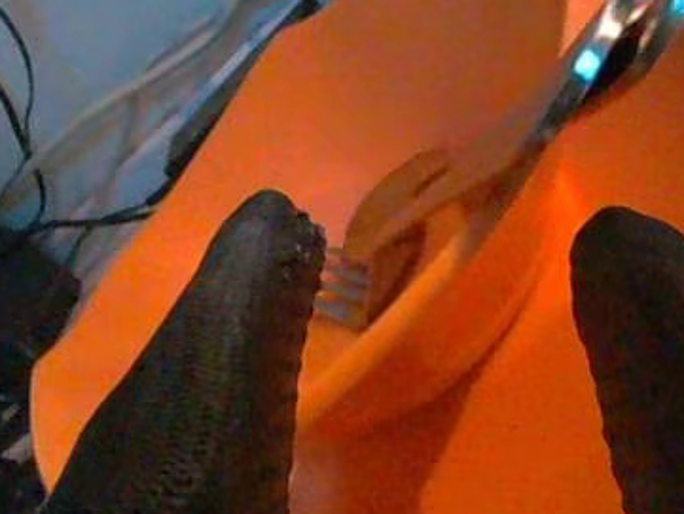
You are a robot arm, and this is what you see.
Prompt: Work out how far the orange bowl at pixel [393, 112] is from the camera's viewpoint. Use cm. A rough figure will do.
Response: 25 cm.

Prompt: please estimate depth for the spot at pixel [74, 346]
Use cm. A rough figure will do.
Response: 25 cm.

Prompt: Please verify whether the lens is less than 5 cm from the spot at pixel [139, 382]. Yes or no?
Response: No.

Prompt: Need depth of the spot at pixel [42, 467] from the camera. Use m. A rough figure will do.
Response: 0.21 m.

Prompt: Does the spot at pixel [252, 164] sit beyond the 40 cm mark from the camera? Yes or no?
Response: No.

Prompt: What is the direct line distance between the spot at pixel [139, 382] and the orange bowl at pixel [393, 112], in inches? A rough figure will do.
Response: 8 in.

